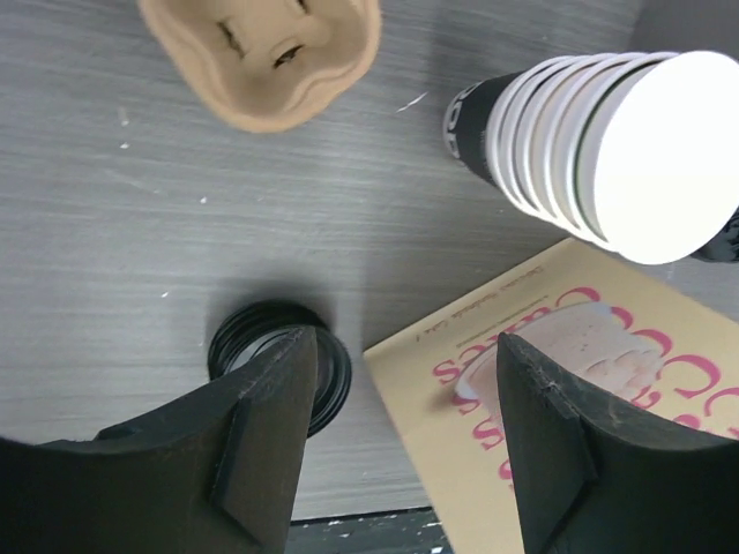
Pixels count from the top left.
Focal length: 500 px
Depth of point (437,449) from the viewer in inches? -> 11.9 inches.
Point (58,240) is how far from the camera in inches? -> 13.2 inches.
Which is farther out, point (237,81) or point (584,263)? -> Point (584,263).
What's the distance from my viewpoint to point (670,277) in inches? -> 18.5 inches.
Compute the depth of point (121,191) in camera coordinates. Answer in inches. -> 13.2 inches.
